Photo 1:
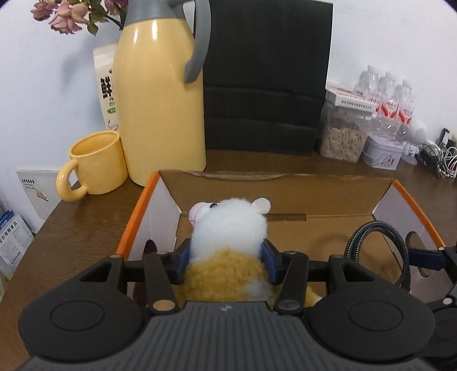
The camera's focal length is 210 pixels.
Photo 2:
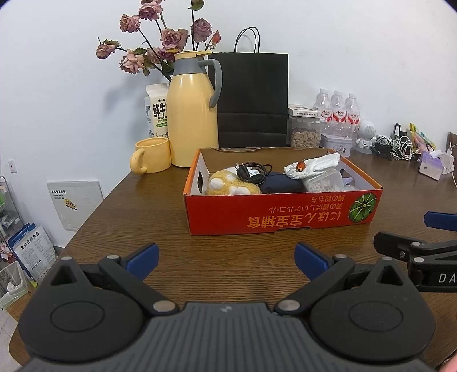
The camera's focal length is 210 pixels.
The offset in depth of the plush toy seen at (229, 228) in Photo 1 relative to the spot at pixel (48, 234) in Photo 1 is -4.0 in.
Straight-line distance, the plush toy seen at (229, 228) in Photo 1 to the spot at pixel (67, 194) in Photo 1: 10.7 in.
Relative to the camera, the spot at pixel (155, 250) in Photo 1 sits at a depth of 7.6 in.
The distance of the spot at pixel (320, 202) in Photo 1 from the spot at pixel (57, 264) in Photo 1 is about 14.1 in.
